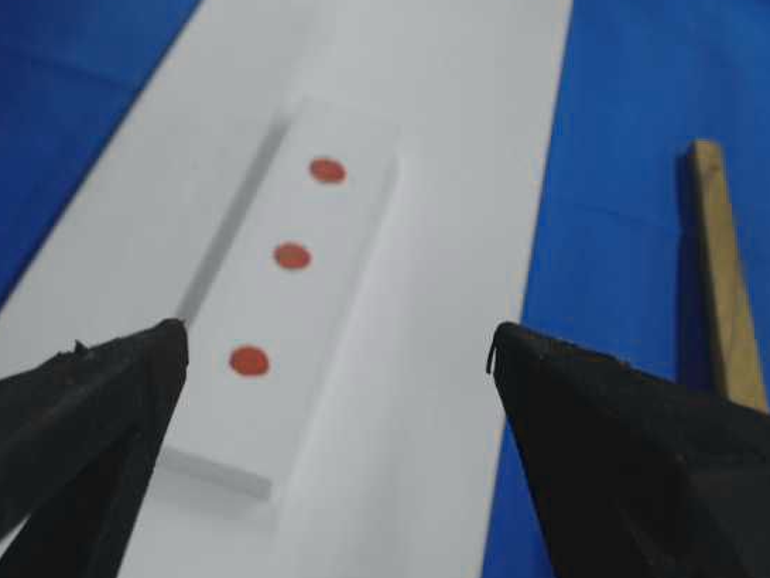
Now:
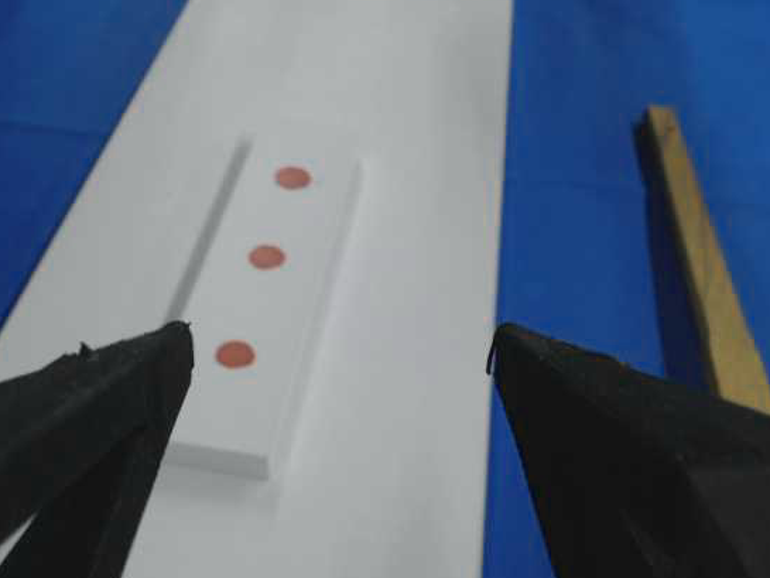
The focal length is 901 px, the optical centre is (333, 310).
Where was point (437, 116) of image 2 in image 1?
[480, 119]
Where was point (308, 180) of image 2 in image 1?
[343, 175]
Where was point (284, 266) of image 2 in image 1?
[308, 269]
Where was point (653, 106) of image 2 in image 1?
[699, 141]
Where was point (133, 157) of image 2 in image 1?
[162, 120]
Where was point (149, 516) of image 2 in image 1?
[143, 521]
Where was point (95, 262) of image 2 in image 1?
[112, 233]
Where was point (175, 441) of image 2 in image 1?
[176, 448]
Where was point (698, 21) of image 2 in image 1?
[756, 51]
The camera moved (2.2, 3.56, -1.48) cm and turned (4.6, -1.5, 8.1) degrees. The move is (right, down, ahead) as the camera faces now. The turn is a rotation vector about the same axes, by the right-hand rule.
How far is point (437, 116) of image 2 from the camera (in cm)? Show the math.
Match in image 1: (480, 119)
Lens distortion: small
With the camera's turn undone = (480, 119) rotated by (-4.6, 1.5, -8.1) degrees = (479, 172)
Shift in y = 172 - 116 = 56 px
Pixels from centre = 172 - 310 = -138 px
Depth = (focal length * move down - pixels from centre * move ahead) / shift = (901 * 3.56 - (-138) * (-1.48)) / 56 = (3207.56 - 204.24) / 56 = 3003.32 / 56 = 53.6 cm
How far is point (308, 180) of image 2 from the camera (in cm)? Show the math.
Match in image 1: (343, 175)
Lens distortion: small
With the camera's turn undone = (343, 175) rotated by (-4.6, 1.5, -8.1) degrees = (352, 246)
Shift in y = 246 - 180 = 66 px
Pixels from centre = 246 - 310 = -64 px
Depth = (focal length * move down - pixels from centre * move ahead) / shift = (901 * 3.56 - (-64) * (-1.48)) / 66 = (3207.56 - 94.72) / 66 = 3112.84 / 66 = 47.2 cm
